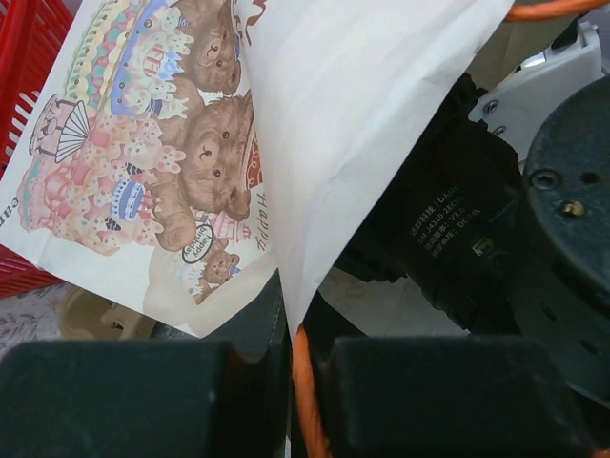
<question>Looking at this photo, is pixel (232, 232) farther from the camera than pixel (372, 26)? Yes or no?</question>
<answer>Yes</answer>
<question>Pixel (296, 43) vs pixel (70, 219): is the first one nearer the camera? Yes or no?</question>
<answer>Yes</answer>
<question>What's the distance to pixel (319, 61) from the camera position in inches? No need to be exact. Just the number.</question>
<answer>4</answer>
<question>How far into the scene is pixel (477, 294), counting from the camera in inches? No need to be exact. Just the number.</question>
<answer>5</answer>
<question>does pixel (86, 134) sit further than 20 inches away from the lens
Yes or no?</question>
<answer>No</answer>
